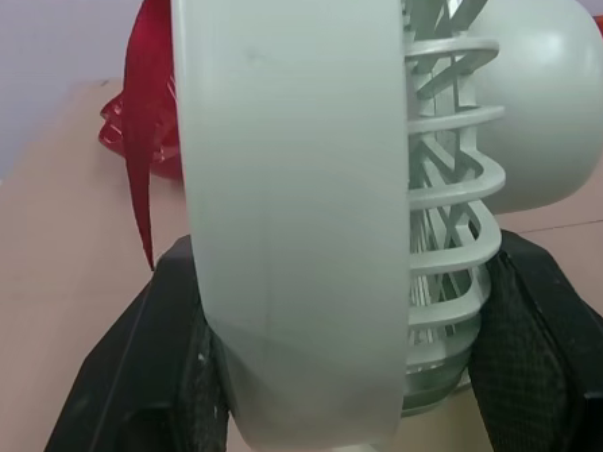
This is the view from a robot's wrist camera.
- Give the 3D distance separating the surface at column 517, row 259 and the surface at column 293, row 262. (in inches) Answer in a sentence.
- A string stretched from the surface at column 517, row 259 to the surface at column 293, row 262 would measure 1.2 inches.
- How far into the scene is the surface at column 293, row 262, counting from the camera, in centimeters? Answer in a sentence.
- The surface at column 293, row 262 appears at a camera distance of 6.1 centimeters.
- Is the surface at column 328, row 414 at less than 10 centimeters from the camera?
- Yes
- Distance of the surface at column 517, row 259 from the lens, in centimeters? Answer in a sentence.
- The surface at column 517, row 259 has a depth from the camera of 7.1 centimeters.
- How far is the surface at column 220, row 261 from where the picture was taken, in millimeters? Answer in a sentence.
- The surface at column 220, row 261 appears at a camera distance of 61 millimeters.
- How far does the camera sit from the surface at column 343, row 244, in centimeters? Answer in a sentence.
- Measured from the camera, the surface at column 343, row 244 is 6.0 centimeters away.
